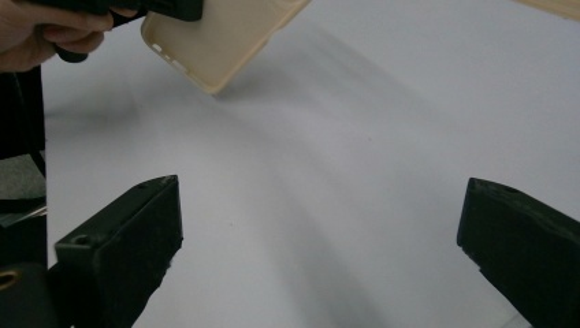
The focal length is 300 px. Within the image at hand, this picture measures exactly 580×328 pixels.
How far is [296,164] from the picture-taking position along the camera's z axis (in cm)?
23.8

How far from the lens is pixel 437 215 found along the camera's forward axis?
0.630 feet

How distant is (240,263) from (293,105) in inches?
5.87

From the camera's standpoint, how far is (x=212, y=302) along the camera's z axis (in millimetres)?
187

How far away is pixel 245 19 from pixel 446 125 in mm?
176

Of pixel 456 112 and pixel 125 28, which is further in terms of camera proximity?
pixel 125 28

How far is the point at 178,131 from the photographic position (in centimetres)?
28.9

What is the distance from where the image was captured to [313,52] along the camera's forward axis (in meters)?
0.321

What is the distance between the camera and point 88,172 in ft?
0.919

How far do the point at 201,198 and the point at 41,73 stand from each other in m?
0.375

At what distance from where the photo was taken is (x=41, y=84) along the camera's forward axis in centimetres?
40.8

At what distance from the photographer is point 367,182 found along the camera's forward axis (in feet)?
0.708

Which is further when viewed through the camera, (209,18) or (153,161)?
(153,161)

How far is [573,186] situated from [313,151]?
0.170 m

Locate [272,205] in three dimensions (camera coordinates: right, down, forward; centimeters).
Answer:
(-1.2, 3.1, 22.0)

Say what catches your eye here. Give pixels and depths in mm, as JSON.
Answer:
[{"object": "case", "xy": [219, 41], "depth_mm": 244}]

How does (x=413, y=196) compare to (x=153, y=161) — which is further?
(x=153, y=161)

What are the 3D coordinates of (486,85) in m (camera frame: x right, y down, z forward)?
(0.165, -0.066, 0.247)
